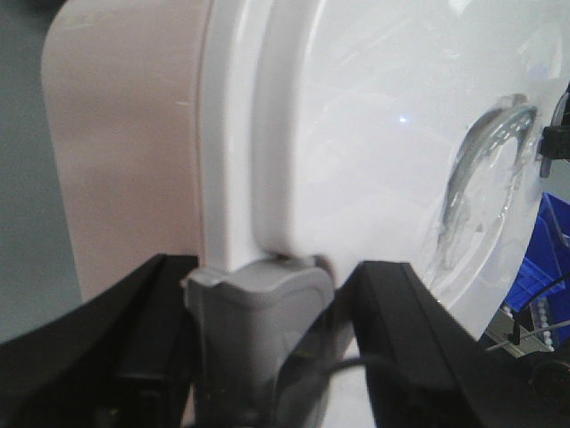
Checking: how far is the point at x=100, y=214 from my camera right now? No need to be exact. 5in
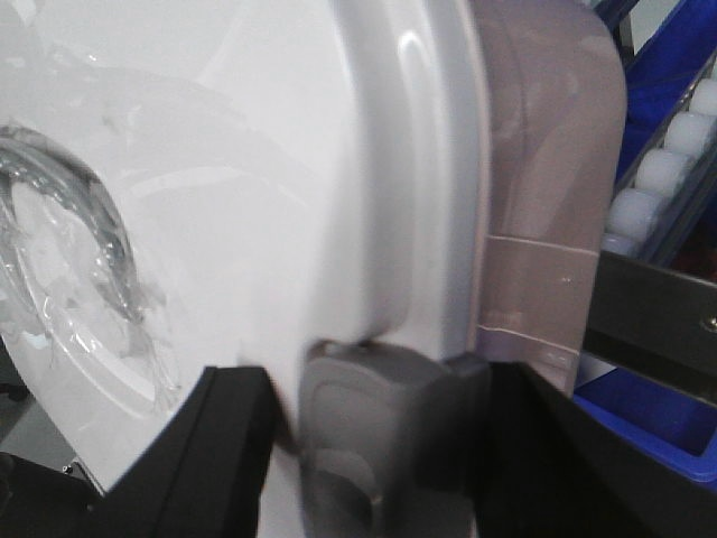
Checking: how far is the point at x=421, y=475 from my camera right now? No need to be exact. 3in
